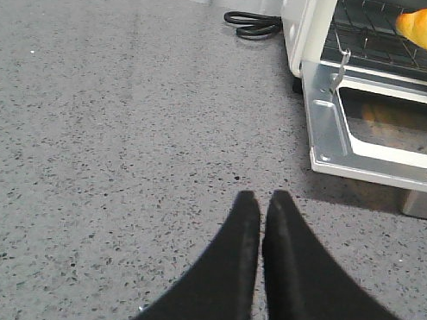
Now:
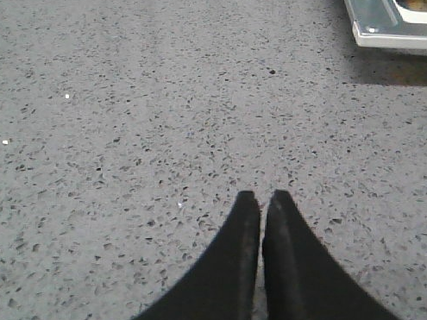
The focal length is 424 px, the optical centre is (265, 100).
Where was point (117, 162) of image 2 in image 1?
[89, 259]
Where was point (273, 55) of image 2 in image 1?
[239, 160]
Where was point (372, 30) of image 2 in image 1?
[325, 159]
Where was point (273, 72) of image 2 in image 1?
[237, 177]
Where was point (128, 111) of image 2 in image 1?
[104, 206]
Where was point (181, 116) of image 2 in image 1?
[151, 216]
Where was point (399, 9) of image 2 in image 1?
[351, 137]
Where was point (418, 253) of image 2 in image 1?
out of view
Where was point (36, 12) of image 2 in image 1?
[29, 87]
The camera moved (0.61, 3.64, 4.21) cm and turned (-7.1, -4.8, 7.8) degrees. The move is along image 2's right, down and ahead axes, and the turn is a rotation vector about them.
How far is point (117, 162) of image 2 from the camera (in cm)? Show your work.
Same point in image 1: (89, 259)
Lens distortion: small
With the camera's turn undone = (89, 259) rotated by (7.1, 4.8, -7.8) degrees = (153, 216)
Parallax in y = 216 - 162 = 54 px
Pixels from centre = 216 - 100 = 116 px
Depth = (focal length * move down - pixels from centre * move ahead) / parallax = (424 * 3.64 - 116 * 4.21) / 54 = (1543.36 - 488.36) / 54 = 1055 / 54 = 19.5 cm
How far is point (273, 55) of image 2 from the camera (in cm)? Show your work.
Same point in image 1: (239, 160)
Lens distortion: small
With the camera's turn undone = (239, 160) rotated by (7.1, 4.8, -7.8) degrees = (279, 108)
Parallax in y = 108 - 55 = 53 px
Pixels from centre = 108 - 100 = 8 px
Depth = (focal length * move down - pixels from centre * move ahead) / parallax = (424 * 3.64 - 8 * 4.21) / 53 = (1543.36 - 33.68) / 53 = 1509.68 / 53 = 28.5 cm
